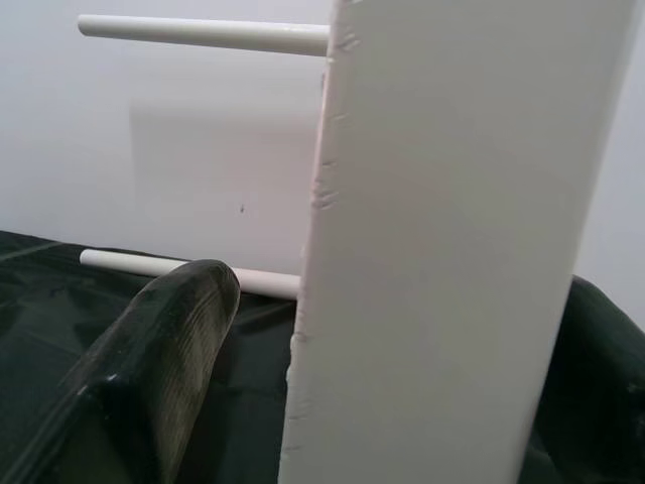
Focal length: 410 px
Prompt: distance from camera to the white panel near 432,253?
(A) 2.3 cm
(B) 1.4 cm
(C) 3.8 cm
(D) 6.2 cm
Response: (D) 6.2 cm

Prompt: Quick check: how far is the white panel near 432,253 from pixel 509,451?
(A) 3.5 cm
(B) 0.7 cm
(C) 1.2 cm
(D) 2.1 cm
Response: (A) 3.5 cm

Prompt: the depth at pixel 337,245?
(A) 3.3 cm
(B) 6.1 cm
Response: (B) 6.1 cm

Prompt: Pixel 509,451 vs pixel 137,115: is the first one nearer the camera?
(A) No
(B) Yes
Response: (B) Yes

